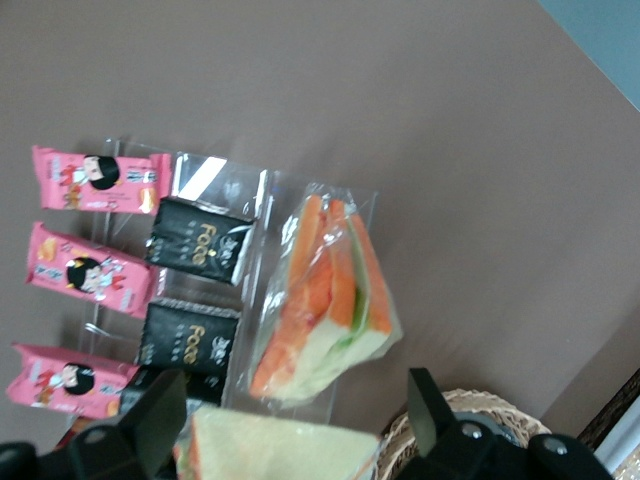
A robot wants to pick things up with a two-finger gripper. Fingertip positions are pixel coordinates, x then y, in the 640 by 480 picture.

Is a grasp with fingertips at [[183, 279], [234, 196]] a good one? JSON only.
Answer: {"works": true}

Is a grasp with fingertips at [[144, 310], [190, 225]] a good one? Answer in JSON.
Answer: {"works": false, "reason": "finger_hits_object"}

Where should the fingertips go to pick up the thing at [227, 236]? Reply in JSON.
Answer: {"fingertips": [[194, 279], [218, 192]]}

